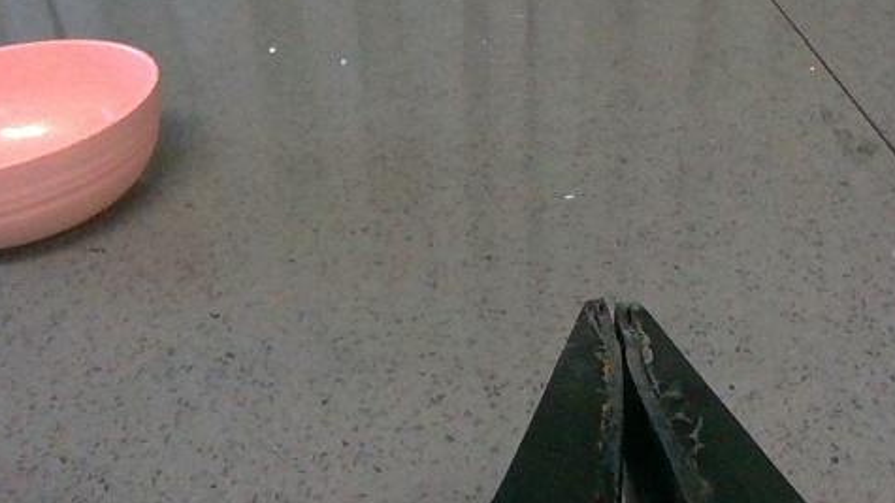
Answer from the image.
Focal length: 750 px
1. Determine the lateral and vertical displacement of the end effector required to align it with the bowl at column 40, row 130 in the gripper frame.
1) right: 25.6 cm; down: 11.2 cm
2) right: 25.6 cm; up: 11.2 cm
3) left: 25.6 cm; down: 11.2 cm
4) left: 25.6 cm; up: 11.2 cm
3
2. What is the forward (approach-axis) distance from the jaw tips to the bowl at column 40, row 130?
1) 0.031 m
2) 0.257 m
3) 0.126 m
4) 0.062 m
2
